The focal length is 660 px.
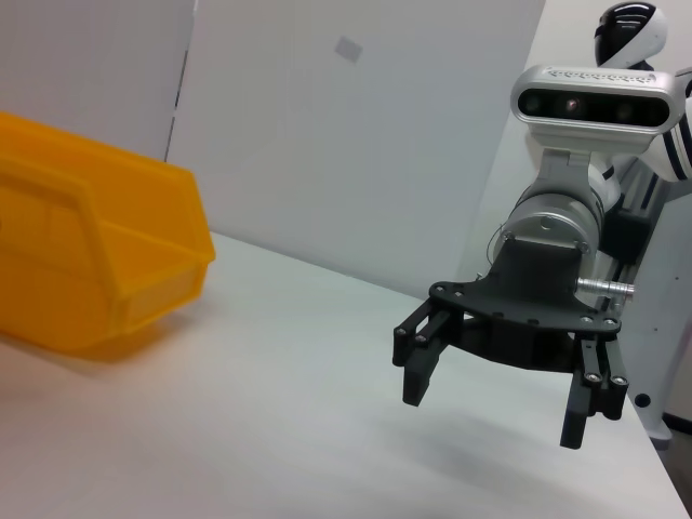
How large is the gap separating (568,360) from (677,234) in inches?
65.27

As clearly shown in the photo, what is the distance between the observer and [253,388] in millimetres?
462

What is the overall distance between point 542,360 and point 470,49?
505 millimetres

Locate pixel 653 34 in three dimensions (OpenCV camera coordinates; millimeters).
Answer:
(888, -643, 1874)

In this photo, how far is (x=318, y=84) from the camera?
79.6 centimetres

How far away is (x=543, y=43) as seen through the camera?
90.22 inches

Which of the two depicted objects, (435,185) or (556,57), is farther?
(556,57)

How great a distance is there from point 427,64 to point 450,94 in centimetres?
4.4

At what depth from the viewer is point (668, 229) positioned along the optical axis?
5.907ft

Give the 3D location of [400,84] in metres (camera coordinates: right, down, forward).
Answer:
(0.073, -0.209, 0.778)

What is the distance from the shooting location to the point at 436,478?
16.26 inches

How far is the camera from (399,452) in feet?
1.42

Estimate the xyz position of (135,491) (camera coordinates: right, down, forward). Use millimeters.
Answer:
(-100, 113, 326)

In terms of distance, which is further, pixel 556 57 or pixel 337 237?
pixel 556 57

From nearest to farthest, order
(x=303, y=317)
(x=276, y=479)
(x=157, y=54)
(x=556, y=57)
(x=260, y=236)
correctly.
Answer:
(x=276, y=479), (x=303, y=317), (x=157, y=54), (x=260, y=236), (x=556, y=57)

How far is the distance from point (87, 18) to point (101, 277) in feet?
1.28

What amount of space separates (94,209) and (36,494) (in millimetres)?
165

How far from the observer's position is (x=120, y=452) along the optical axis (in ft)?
1.16

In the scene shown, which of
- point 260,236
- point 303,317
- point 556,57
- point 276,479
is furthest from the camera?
point 556,57

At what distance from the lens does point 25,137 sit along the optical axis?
53.6 cm

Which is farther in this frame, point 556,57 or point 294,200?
point 556,57

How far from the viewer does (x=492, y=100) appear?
2.503 feet

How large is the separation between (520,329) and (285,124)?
540 mm
